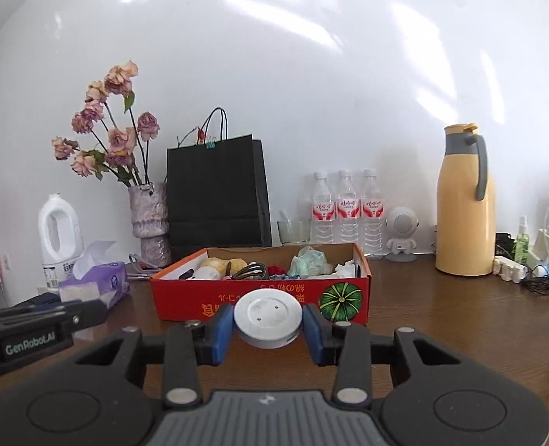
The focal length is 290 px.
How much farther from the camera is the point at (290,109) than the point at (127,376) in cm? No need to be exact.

About 69 centimeters.

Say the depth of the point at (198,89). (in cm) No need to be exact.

About 79 centimeters.

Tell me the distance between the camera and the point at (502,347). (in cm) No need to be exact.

About 24 centimeters.

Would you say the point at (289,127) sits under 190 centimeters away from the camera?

Yes.

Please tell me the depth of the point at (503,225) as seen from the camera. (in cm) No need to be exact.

About 66 centimeters.

